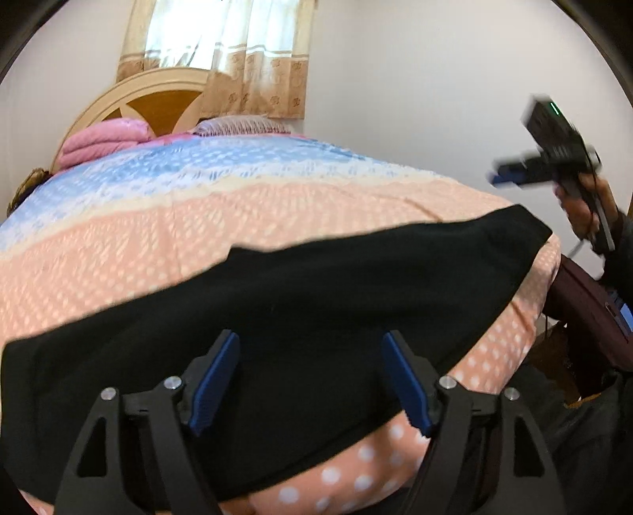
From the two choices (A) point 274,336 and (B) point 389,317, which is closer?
(A) point 274,336

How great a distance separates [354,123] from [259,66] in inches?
36.39

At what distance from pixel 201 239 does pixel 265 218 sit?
3.78 inches

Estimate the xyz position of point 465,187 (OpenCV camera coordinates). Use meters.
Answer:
(0.501, -0.265, 0.626)

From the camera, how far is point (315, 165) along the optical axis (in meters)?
0.66

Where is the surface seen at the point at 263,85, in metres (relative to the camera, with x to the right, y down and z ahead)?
(-0.350, -1.424, 1.443)

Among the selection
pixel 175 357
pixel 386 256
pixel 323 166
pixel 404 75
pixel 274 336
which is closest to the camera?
pixel 175 357

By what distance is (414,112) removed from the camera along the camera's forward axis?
127.9 cm

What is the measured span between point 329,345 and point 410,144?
1713 millimetres

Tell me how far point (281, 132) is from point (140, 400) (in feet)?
5.75

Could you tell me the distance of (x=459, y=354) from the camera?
16.1cm

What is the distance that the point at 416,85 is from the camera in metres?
1.17

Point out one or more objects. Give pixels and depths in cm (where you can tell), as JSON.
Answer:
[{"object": "bed", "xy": [198, 229], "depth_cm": 28.8}, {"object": "black pants", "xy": [297, 309], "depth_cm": 16.1}, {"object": "curved headboard", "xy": [158, 99], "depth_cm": 112.1}, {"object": "pink quilt", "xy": [106, 145]}, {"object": "curtain", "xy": [221, 51]}]

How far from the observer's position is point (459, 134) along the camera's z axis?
1.08m

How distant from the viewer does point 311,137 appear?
2012 mm

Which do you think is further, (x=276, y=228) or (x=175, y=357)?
(x=276, y=228)

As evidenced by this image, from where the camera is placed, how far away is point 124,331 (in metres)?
0.12

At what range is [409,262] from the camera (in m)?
0.21
